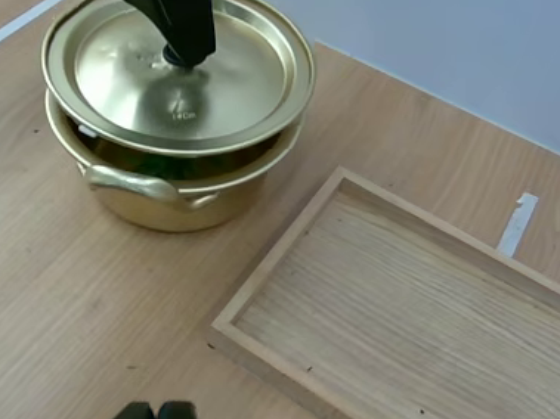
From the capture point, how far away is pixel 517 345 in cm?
36.8

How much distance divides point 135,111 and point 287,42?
116 millimetres

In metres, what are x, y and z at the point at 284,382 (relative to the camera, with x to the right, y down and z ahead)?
(0.003, 0.100, 0.323)

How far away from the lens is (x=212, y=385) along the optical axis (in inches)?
12.93

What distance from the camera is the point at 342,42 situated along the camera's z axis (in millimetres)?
540

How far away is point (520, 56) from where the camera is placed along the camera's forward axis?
0.47 meters

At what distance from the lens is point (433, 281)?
1.280 feet

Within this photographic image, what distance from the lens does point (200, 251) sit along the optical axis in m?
0.39

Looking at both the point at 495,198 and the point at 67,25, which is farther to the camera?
the point at 495,198

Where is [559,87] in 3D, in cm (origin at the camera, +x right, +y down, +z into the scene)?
(21.1, -9.1, 46.8)

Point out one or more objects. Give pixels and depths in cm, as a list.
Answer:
- wooden tray (457, 341): 36.4 cm

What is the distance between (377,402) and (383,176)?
18.8 centimetres

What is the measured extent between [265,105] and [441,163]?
182 millimetres

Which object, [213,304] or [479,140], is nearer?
[213,304]

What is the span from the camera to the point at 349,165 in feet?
1.50

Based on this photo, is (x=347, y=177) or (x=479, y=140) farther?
(x=479, y=140)

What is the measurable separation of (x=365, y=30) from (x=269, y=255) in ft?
0.83

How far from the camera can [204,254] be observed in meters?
0.39
